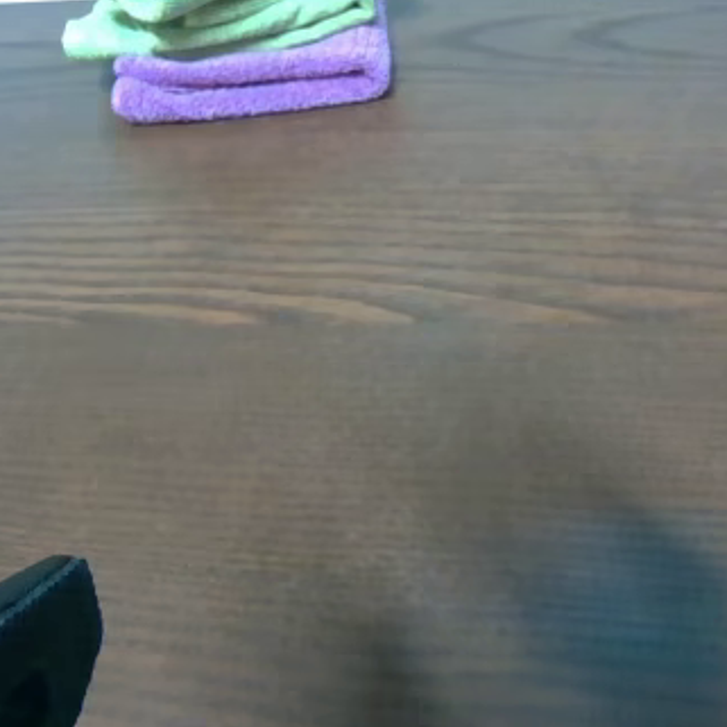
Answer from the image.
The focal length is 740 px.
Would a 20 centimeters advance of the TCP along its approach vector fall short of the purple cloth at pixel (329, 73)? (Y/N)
Y.
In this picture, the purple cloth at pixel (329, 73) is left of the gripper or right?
From what I can see, left.
